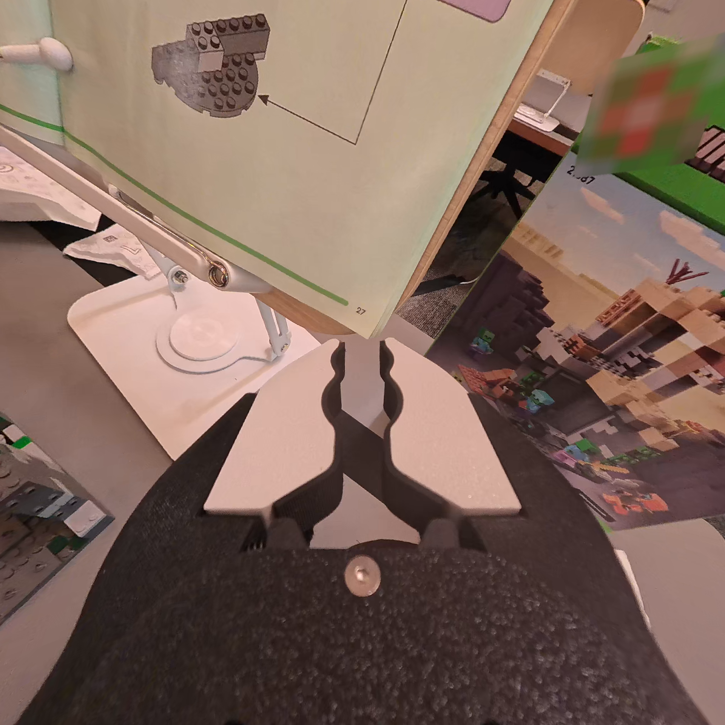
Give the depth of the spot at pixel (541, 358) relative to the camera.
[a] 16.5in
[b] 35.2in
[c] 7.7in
[c] 7.7in
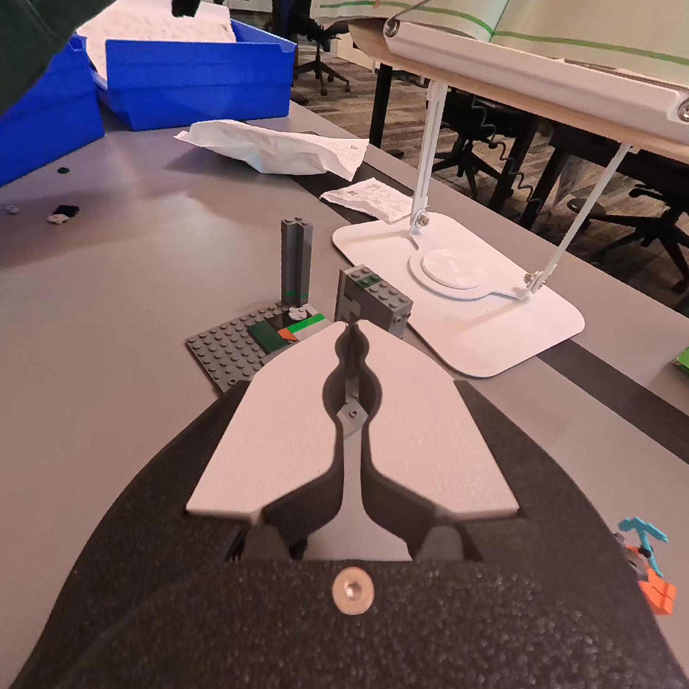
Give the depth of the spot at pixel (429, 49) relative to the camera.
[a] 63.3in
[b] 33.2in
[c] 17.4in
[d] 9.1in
[d] 9.1in
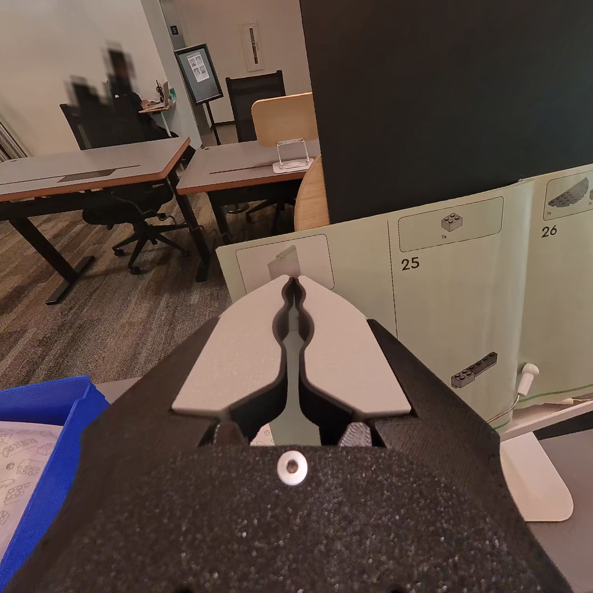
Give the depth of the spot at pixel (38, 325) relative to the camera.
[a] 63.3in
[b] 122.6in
[a] 63.3in
